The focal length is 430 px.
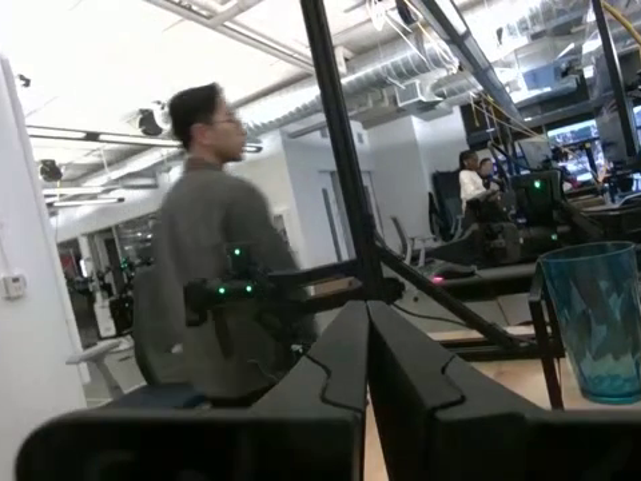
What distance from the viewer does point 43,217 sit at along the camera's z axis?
272.4 cm

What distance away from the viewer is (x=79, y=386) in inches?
107.04

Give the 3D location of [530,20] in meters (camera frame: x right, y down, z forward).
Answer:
(2.148, -2.239, 4.356)

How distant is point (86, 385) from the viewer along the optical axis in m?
2.752

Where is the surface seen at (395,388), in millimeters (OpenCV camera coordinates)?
(14, 26, 77)

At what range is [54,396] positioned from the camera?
8.367 feet

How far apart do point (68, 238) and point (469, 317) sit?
19.028 ft

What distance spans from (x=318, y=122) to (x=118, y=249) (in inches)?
116.54

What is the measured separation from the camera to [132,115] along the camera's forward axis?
4.775 metres

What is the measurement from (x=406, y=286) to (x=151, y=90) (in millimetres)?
4457

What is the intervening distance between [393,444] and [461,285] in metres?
1.130

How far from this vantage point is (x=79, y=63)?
370.4cm

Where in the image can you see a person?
(212, 254)

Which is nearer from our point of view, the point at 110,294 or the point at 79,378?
the point at 79,378

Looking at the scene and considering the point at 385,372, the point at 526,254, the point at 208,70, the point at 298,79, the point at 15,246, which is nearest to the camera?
the point at 385,372

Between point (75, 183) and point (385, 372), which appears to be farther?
point (75, 183)

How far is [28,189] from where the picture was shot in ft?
8.708

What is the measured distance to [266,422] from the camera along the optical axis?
3.5 centimetres
